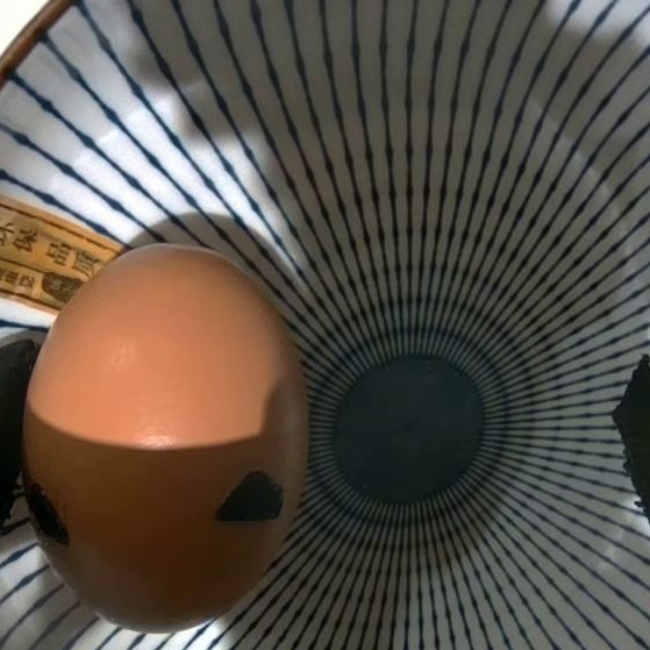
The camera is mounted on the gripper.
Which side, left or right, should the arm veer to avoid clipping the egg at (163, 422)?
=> right
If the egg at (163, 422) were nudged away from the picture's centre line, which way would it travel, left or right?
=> left
